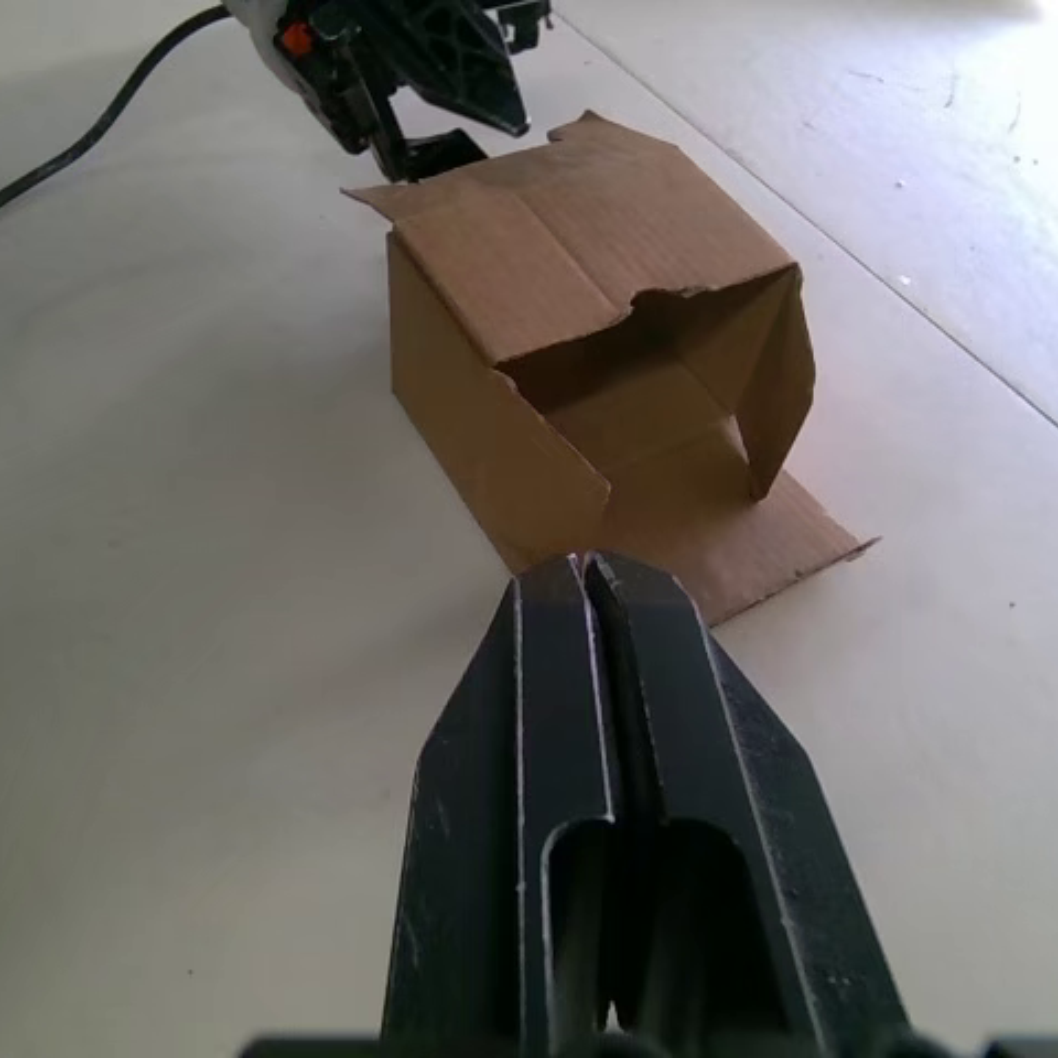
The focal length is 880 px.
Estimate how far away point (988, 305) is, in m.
0.359
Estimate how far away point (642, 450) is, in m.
0.293
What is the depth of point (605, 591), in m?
0.083
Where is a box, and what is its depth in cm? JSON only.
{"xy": [646, 397], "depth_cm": 30.7}
